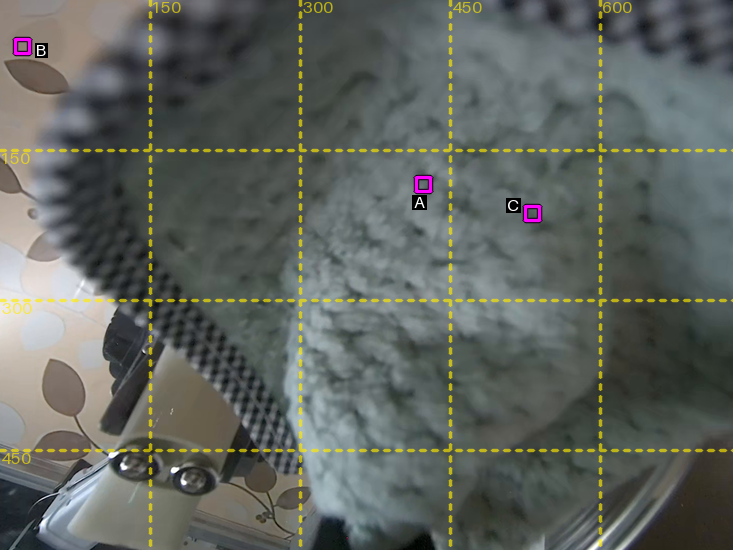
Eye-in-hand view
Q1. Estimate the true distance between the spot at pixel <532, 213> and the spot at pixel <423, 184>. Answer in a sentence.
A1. The distance separating the spot at pixel <532, 213> and the spot at pixel <423, 184> is roughly 2.0 cm.

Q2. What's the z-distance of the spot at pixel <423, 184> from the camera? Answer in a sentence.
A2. The spot at pixel <423, 184> appears at a camera distance of 6.1 cm.

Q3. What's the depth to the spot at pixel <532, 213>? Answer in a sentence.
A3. In camera coordinates, the spot at pixel <532, 213> has a depth of 6.1 cm.

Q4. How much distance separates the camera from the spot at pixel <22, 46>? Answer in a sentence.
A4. The distance between the camera and the spot at pixel <22, 46> comes out to 54.9 cm.

